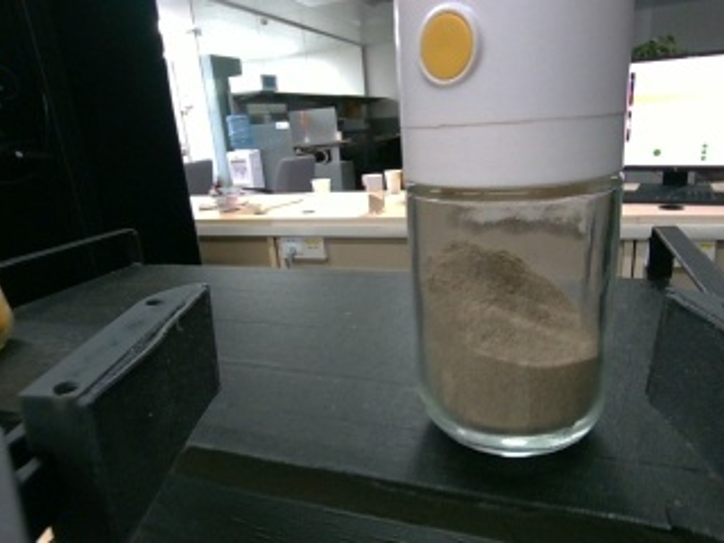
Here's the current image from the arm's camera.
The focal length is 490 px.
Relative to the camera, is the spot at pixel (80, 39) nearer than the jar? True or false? false
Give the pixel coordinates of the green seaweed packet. no green seaweed packet visible
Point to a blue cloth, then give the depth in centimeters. not visible
